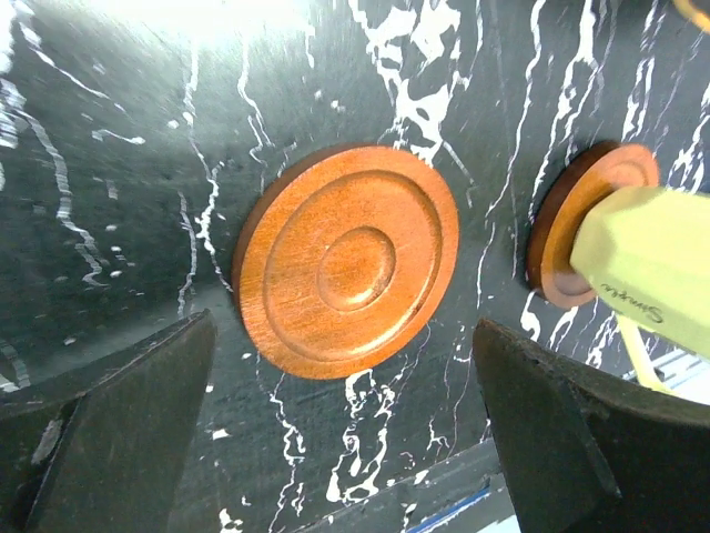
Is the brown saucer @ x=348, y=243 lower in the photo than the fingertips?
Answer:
no
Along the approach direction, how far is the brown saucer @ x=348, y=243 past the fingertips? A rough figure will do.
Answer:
0.05 m
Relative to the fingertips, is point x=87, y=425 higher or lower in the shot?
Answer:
lower
